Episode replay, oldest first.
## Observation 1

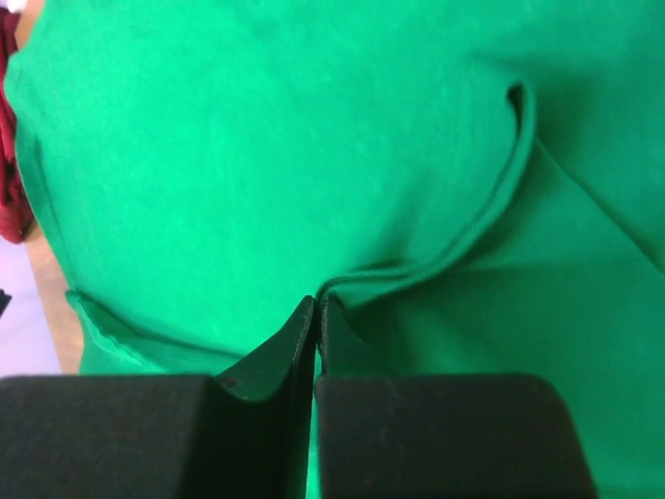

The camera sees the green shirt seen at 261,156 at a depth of 8 in.
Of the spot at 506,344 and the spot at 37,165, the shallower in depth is the spot at 506,344.
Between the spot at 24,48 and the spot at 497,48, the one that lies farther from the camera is the spot at 24,48.
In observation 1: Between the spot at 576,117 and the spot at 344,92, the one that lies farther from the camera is the spot at 344,92.
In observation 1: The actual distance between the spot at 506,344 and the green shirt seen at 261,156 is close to 5 in.
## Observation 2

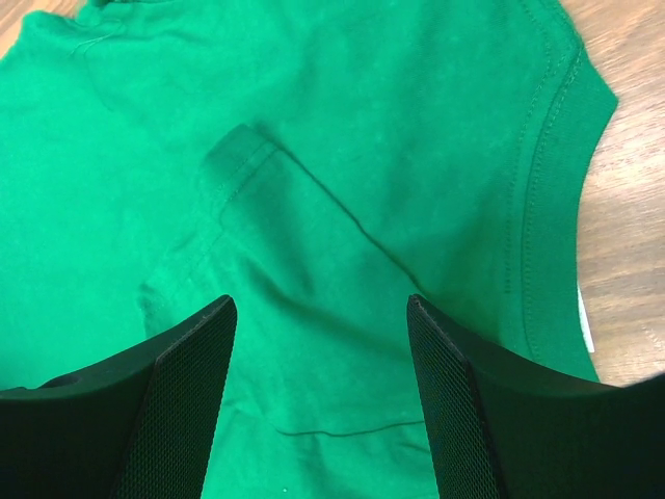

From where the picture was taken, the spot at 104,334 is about 12 in away.
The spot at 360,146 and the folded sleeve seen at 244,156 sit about 2 in from each other.
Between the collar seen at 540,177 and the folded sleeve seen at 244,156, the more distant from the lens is the folded sleeve.
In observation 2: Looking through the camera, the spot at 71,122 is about 11 in away.
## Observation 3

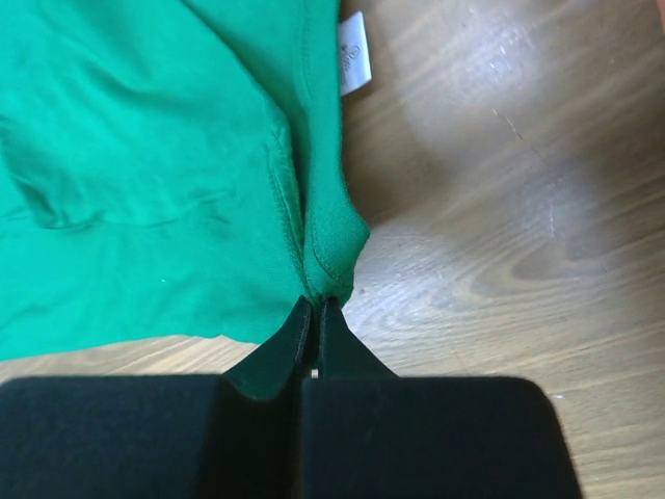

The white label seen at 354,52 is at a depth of 7 in.
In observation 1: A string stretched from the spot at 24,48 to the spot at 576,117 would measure 19 in.
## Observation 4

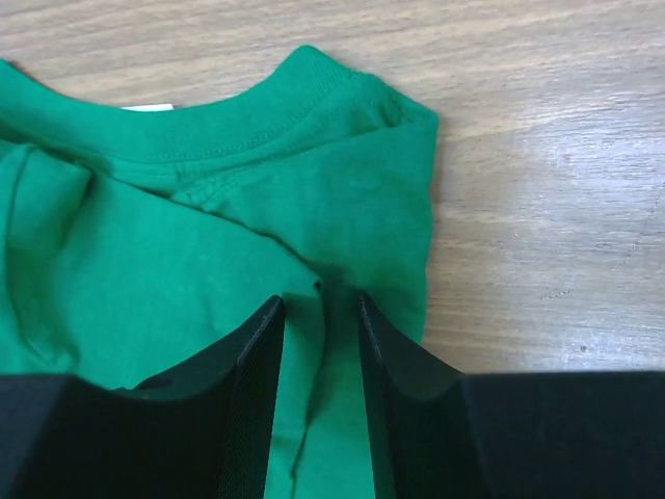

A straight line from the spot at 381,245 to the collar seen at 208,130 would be 3 in long.
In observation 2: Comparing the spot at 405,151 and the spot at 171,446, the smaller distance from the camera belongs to the spot at 171,446.
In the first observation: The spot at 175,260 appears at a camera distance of 11 in.
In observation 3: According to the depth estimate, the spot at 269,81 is 8 in from the camera.
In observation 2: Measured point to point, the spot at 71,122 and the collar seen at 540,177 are 12 in apart.
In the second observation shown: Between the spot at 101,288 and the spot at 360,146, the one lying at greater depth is the spot at 101,288.
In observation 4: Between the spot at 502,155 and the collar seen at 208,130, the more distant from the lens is the collar seen at 208,130.
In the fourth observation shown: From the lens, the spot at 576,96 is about 5 in away.
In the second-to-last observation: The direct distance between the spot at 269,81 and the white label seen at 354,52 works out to 2 in.
